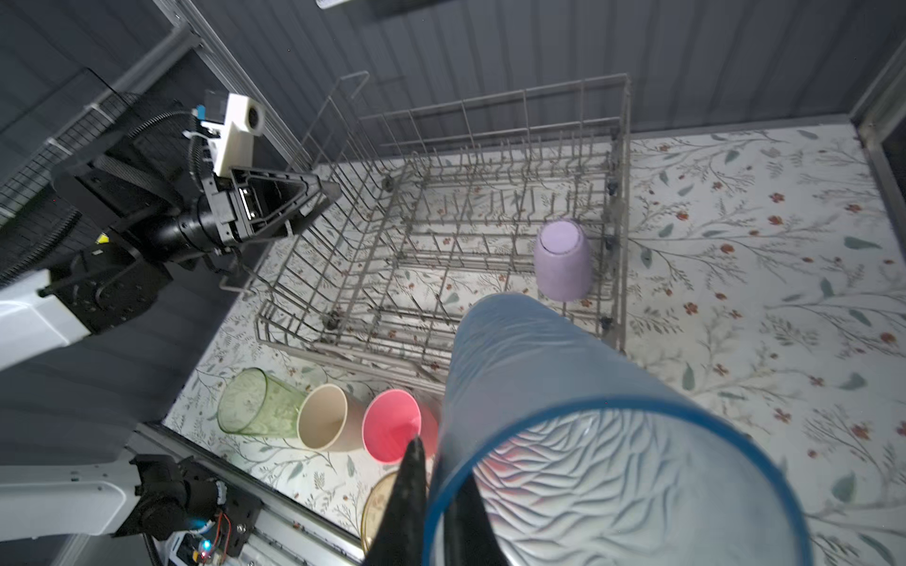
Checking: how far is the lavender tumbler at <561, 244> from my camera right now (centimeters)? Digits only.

37.3

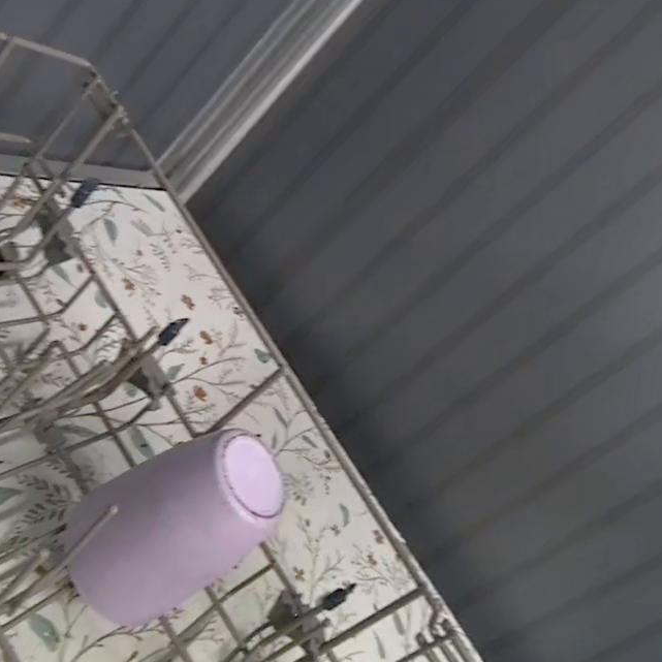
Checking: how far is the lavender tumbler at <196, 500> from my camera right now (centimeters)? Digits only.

34.2

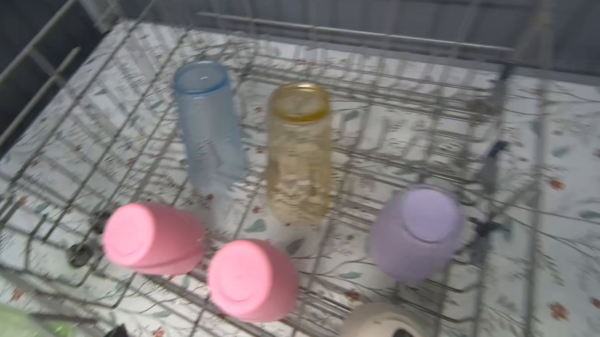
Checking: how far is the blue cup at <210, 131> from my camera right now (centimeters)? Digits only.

35.3

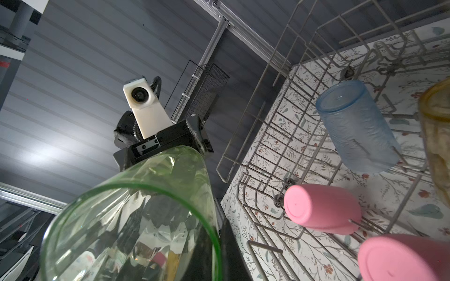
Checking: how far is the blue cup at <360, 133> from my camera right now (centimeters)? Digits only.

24.1

